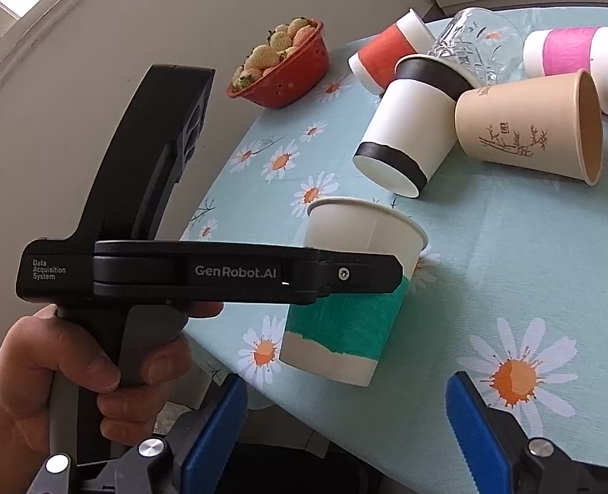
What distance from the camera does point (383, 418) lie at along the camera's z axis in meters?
0.177

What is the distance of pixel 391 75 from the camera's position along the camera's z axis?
322 millimetres

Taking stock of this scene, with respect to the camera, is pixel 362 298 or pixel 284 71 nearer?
pixel 362 298

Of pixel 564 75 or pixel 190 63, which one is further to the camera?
pixel 190 63

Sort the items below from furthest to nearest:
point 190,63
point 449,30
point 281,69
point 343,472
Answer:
point 190,63, point 343,472, point 281,69, point 449,30

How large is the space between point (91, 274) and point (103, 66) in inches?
28.37

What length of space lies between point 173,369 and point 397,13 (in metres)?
1.494

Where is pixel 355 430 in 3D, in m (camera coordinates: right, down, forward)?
(0.029, 0.108, 0.184)

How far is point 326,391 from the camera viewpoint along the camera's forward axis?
0.694ft

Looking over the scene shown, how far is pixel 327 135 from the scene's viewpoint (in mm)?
384

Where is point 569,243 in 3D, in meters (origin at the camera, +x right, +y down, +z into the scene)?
(0.148, -0.007, 0.155)

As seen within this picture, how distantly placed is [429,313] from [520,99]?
14.0 centimetres

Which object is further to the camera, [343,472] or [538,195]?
[343,472]

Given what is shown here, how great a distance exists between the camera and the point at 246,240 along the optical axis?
37.3 cm

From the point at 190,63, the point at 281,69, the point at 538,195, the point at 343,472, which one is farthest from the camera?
the point at 190,63

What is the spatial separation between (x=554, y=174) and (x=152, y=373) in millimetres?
260

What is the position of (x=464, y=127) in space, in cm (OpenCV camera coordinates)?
(10.0, -8.0, 19.8)

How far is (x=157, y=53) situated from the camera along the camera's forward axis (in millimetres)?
664

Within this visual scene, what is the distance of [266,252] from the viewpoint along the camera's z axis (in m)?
0.119

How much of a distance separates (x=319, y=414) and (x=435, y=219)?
152 mm

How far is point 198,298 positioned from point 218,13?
902 mm

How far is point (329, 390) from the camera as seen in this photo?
8.28 inches

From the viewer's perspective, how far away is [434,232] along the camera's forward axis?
0.223 meters
